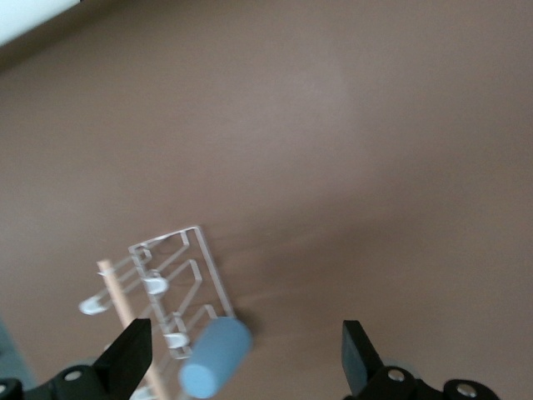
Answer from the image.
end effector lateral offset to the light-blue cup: 7 centimeters left
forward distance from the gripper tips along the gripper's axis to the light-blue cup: 28 centimeters
